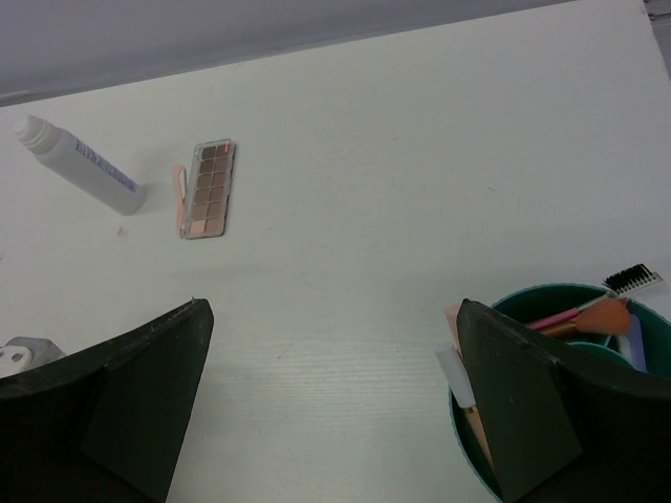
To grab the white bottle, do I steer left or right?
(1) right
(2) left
2
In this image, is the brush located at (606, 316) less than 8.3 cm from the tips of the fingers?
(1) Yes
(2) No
2
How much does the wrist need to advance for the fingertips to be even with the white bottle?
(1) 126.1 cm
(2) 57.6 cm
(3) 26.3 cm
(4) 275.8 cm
3
